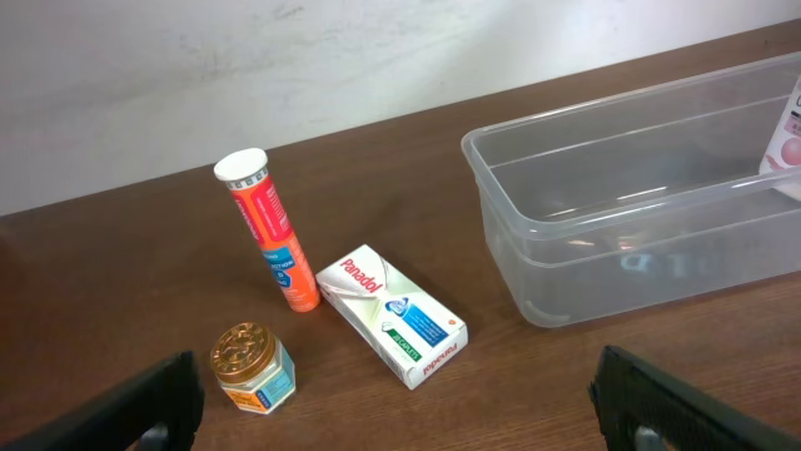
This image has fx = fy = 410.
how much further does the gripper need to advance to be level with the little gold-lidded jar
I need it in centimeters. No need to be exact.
11 cm.
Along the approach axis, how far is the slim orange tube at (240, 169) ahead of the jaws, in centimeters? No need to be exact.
17 cm.
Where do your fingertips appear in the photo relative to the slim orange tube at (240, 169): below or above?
Below.
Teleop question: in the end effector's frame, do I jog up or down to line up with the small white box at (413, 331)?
Down.
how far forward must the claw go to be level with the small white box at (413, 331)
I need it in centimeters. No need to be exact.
14 cm.
